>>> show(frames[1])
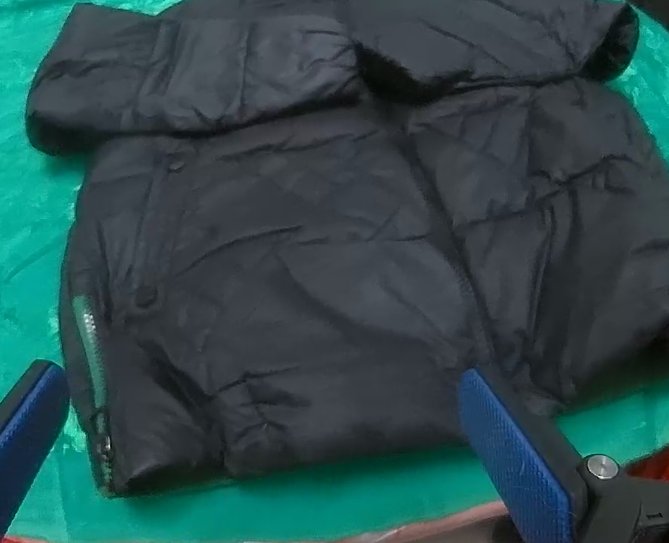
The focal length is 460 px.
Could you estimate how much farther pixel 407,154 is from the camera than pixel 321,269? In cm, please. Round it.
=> around 7 cm
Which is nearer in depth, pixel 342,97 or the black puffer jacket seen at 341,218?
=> the black puffer jacket seen at 341,218
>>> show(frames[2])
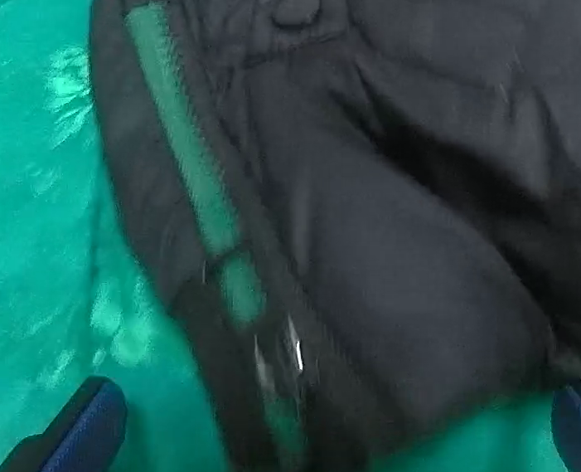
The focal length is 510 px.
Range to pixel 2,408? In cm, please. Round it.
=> around 14 cm
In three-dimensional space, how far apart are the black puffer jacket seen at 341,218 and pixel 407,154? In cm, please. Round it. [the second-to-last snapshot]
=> around 8 cm
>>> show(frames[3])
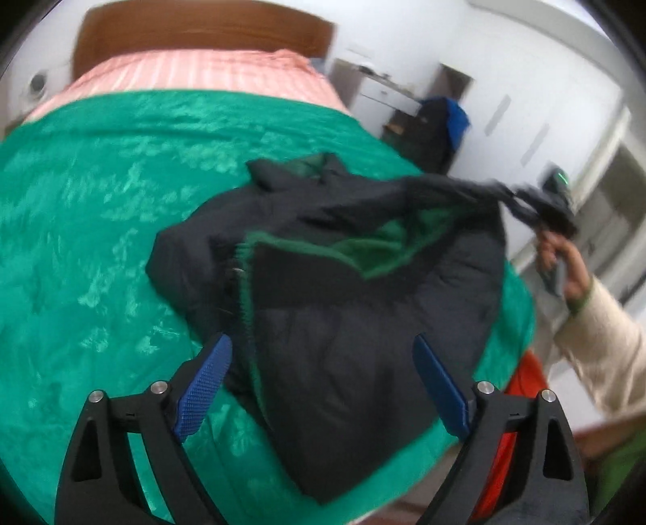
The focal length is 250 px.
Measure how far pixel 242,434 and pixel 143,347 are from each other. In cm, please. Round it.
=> around 13 cm
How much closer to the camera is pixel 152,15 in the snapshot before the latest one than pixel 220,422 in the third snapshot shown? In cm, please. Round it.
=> 4 cm
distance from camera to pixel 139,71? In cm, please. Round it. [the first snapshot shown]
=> around 37 cm
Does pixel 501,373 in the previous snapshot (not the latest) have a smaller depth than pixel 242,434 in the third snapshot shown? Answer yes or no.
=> yes
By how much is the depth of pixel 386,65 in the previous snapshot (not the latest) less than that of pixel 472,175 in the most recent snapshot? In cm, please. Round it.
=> 177 cm
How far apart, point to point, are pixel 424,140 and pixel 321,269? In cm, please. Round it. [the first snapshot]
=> around 14 cm
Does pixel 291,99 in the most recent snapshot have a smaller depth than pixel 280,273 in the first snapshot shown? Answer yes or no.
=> no
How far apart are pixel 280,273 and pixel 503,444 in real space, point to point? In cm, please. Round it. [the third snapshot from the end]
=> around 19 cm
